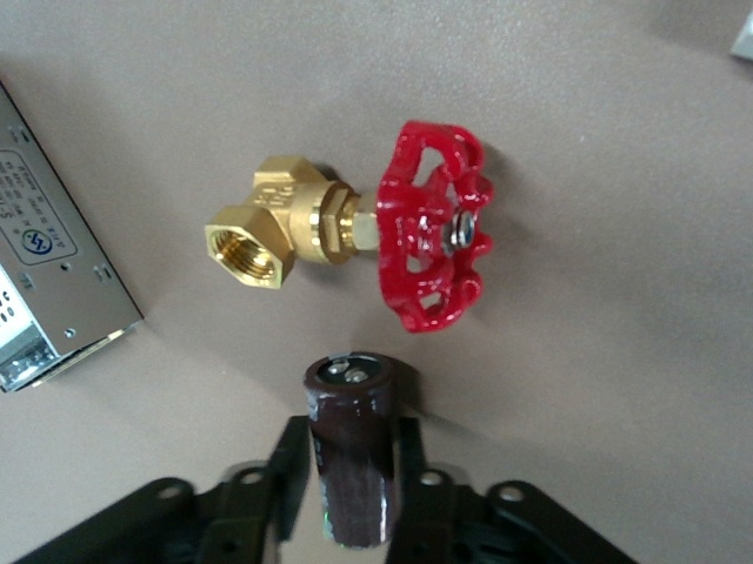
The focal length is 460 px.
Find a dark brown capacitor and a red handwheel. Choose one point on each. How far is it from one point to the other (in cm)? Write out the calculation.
Dark brown capacitor: pixel (348, 387), depth ≈ 13.8 cm
Red handwheel: pixel (432, 240), depth ≈ 9.3 cm
Difference in the image plane ≈ 4.5 cm
Depth difference = 13.8 - 9.3 = 4.5 cm
Total distance = √(difference in the image plane² + depth difference²) = √(4.5² + 4.5²) = 6.4 cm
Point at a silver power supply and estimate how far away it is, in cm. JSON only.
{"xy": [66, 304], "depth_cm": 17.5}
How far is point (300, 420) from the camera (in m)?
0.159
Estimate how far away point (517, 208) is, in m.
0.127
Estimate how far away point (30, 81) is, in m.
0.180
